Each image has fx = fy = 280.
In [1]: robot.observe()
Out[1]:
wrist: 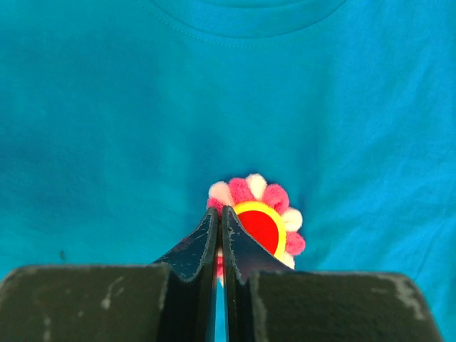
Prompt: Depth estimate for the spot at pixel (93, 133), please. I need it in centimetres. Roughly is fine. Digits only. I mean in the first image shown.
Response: 16

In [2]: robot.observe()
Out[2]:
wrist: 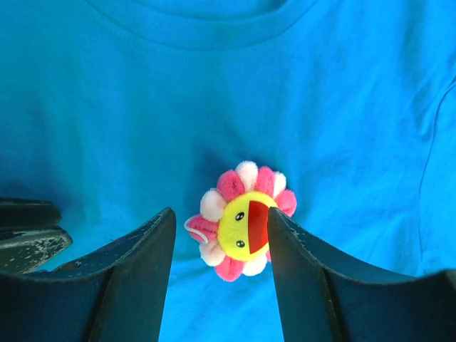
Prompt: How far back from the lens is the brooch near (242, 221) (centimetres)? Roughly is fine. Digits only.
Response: 15

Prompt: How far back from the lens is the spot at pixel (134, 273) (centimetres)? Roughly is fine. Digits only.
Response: 8

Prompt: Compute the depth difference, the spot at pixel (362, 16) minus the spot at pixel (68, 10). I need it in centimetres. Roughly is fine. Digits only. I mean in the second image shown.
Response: 3

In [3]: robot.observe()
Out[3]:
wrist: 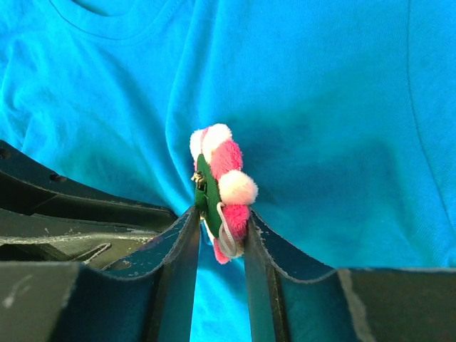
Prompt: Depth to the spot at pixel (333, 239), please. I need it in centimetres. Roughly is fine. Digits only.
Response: 13

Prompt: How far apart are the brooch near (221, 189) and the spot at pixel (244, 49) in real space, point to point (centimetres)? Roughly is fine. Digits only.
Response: 7

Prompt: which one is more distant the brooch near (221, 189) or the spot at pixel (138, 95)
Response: spot at pixel (138, 95)

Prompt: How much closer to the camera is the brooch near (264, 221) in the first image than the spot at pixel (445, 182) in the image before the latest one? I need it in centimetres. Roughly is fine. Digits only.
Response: 3

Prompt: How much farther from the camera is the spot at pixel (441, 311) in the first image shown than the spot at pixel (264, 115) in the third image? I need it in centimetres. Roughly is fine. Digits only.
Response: 4

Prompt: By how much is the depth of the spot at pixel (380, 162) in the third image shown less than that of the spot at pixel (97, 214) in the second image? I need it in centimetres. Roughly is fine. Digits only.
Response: 4

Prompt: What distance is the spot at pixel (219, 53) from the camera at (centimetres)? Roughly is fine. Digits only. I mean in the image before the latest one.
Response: 15

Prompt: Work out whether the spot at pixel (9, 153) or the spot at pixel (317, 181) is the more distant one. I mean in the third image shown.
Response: spot at pixel (9, 153)

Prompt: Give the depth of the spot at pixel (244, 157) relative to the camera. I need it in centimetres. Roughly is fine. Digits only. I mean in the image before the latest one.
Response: 17

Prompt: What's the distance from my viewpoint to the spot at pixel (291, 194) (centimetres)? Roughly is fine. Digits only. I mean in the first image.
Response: 17

